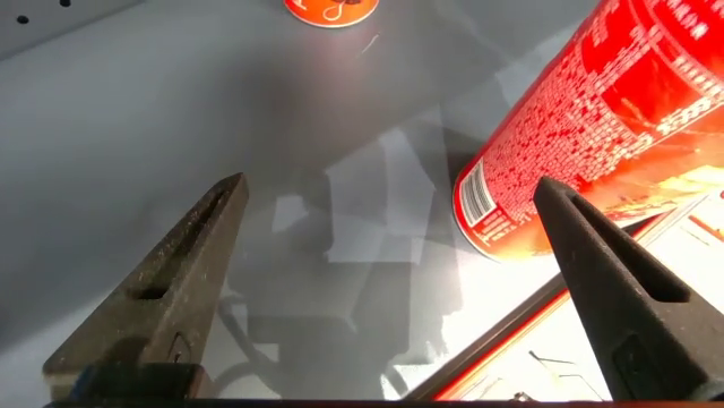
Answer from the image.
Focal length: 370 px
The range from the camera to point (499, 84) is 228 millimetres.
Weighing point (335, 365) against point (567, 183) for camera distance, the nearer is point (567, 183).
Of point (648, 202) and point (23, 329), the camera is farther from point (23, 329).
Comparing point (354, 20) and point (637, 118), the smaller distance from the camera belongs to point (637, 118).
